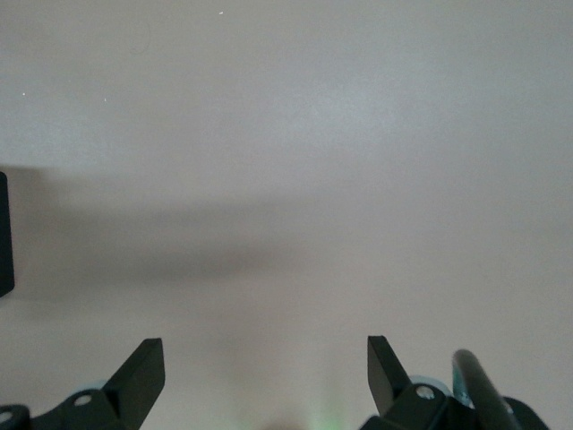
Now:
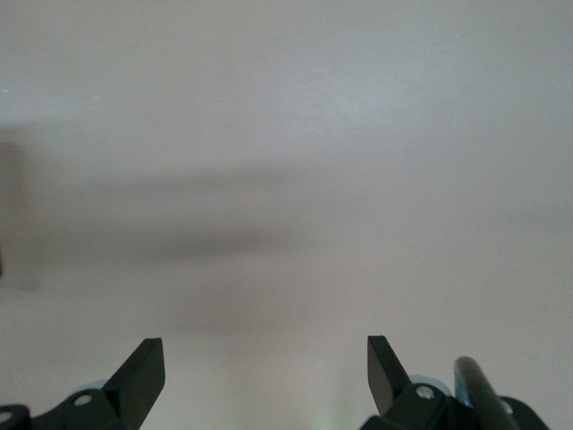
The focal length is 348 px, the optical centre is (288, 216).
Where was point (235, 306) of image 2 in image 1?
[232, 308]
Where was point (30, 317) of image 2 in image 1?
[38, 328]
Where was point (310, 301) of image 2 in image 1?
[301, 300]
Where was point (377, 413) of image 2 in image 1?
on the gripper
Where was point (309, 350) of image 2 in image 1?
[302, 348]
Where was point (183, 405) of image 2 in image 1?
[184, 410]
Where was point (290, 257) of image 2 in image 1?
[281, 259]
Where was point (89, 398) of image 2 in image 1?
on the gripper
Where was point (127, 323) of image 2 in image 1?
[130, 330]
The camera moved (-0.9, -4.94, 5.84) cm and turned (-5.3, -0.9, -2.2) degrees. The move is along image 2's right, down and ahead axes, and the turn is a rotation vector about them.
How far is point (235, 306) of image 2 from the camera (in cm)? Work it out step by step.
Same point in image 1: (232, 308)
Lens distortion: small
Corrected for the turn = (232, 308) rotated by (5.3, 0.9, 2.2) degrees = (236, 272)
Parallax in y = 272 − 306 = -34 px
Pixels from centre = 272 − 216 = 56 px
Depth = (focal length × move down − pixels from centre × move ahead) ÷ parallax = (348 × (-4.94) − 56 × 5.84) ÷ (-34) = (-1719.12 − 327.04) ÷ (-34) = -2046.16 ÷ (-34) = 60.2 cm
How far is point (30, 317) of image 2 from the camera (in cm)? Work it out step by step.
Same point in image 1: (38, 328)
Lens distortion: small
Corrected for the turn = (38, 328) rotated by (5.3, 0.9, 2.2) degrees = (49, 283)
Parallax in y = 283 − 317 = -34 px
Pixels from centre = 283 − 216 = 67 px
Depth = (focal length × move down − pixels from centre × move ahead) ÷ parallax = (348 × (-4.94) − 67 × 5.84) ÷ (-34) = (-1719.12 − 391.28) ÷ (-34) = -2110.4 ÷ (-34) = 62.1 cm
